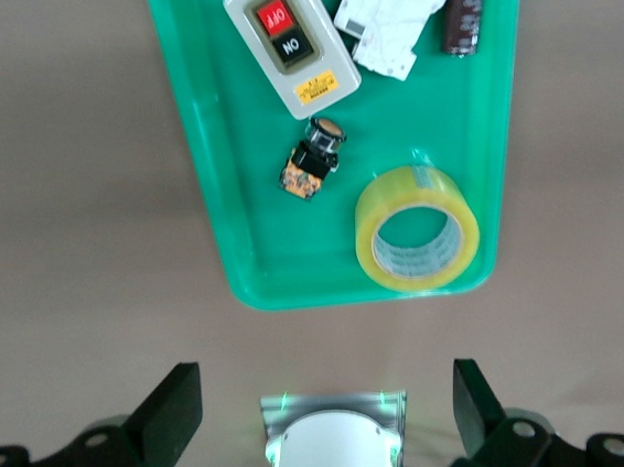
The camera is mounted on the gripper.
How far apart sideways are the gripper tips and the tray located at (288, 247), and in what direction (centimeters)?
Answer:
Left 6.0 cm
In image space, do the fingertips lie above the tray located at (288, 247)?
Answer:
No
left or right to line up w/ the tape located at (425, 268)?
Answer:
Right
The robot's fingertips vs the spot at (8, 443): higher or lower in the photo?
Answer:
Higher
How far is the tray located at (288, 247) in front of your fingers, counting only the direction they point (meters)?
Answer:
0.276 m
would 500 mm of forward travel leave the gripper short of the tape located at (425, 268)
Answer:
No
